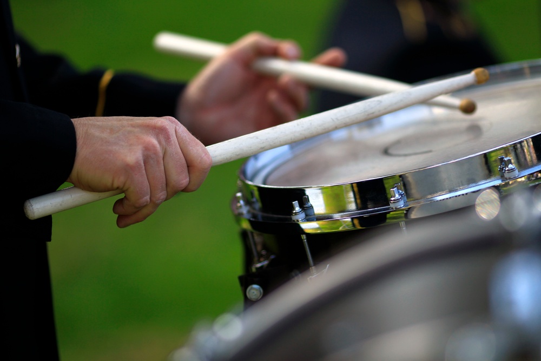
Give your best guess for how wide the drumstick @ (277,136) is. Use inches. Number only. 0.6
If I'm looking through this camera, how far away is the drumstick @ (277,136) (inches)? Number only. 27.6
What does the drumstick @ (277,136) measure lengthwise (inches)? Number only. 15.4
